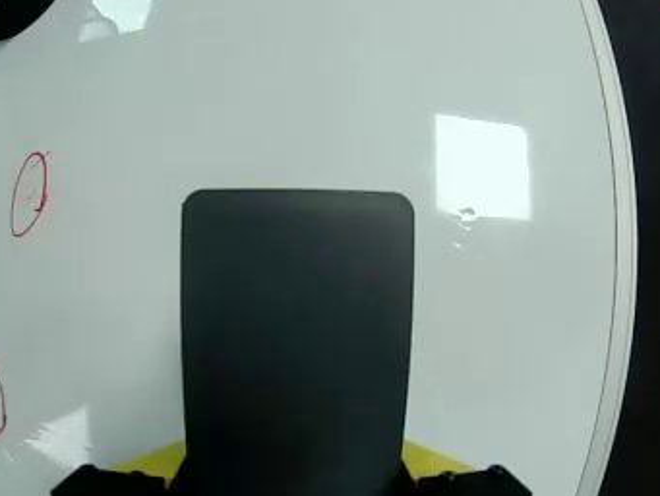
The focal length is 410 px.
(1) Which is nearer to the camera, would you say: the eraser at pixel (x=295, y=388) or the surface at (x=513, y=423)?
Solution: the eraser at pixel (x=295, y=388)
